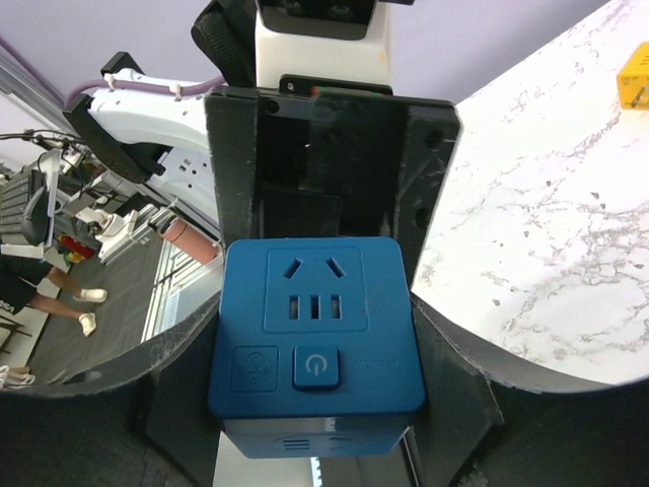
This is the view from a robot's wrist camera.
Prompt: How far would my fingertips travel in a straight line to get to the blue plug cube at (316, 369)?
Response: roughly 1.8 in

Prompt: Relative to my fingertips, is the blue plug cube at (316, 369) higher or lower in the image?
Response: lower

